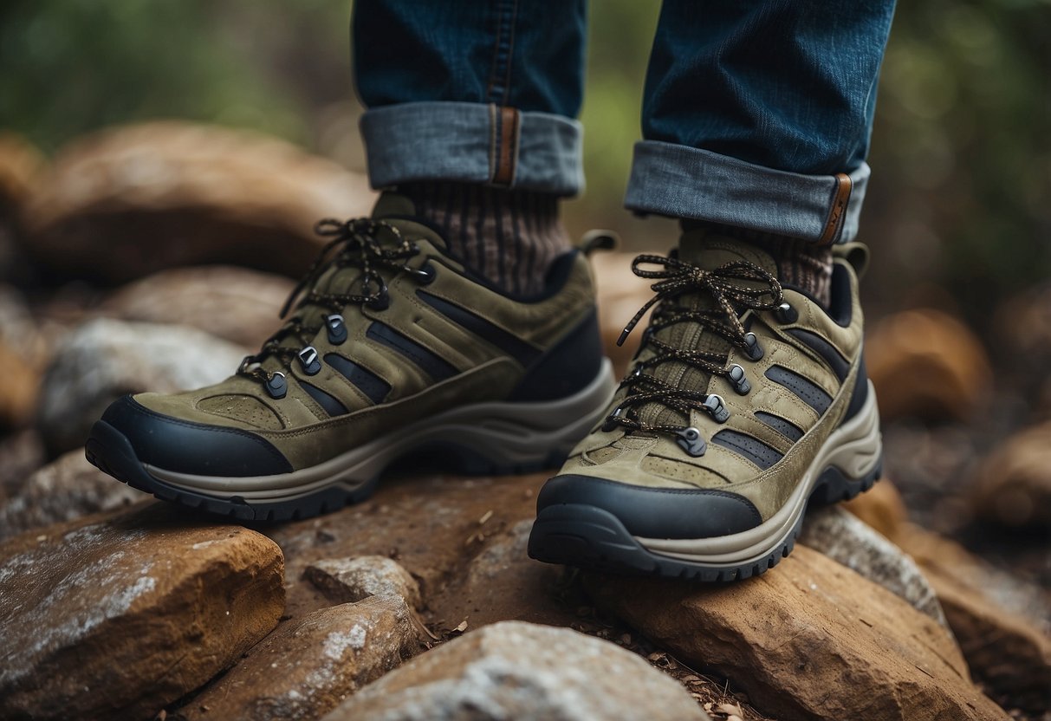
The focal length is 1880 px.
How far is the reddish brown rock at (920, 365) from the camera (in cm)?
212.1
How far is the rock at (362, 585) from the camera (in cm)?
98.2
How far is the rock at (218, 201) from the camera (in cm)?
199.3
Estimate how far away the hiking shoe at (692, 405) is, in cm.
96.7
